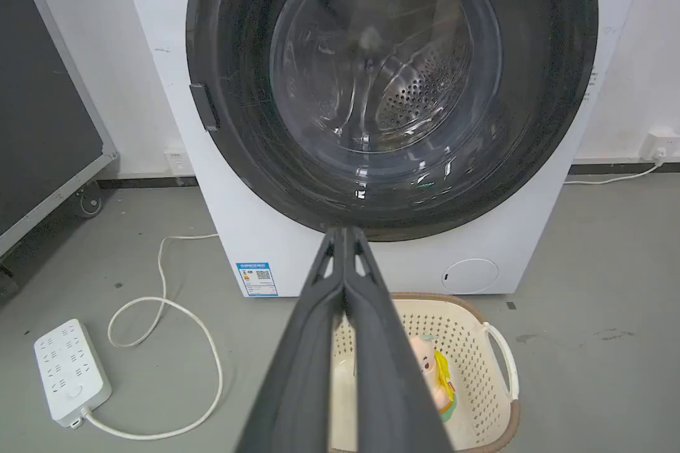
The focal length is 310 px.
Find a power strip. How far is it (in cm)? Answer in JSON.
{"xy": [70, 370], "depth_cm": 58.7}
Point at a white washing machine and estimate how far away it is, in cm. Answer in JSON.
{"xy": [381, 115], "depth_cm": 48.0}
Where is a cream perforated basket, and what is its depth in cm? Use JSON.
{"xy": [437, 315], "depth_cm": 54.6}
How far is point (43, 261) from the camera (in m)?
0.902
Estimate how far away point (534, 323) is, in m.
0.649
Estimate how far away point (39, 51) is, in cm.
79.6
